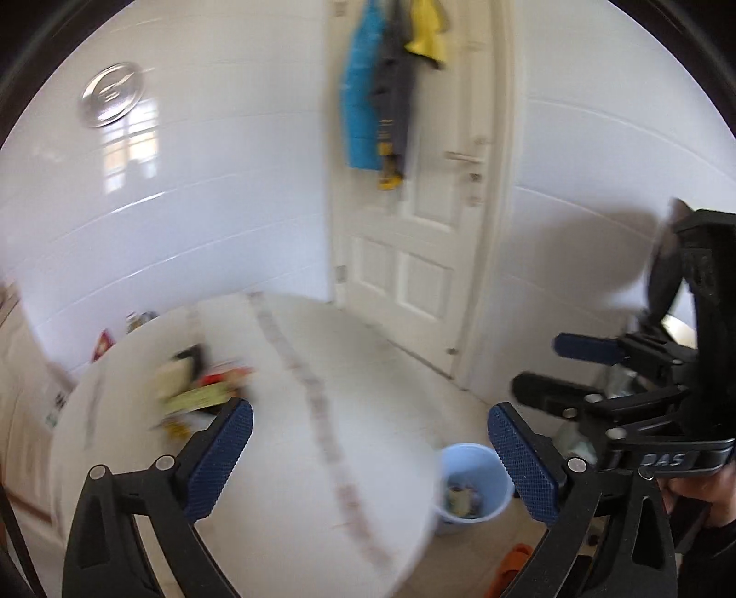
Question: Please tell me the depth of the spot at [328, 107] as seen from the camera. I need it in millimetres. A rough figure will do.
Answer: Estimated at 1195 mm.

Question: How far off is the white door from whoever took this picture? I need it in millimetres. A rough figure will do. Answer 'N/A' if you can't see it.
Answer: I'd say 1017 mm.

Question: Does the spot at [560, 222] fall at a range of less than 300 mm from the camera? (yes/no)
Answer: no

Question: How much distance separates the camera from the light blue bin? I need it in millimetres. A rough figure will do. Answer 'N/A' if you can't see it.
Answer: The camera is 743 mm from the light blue bin.

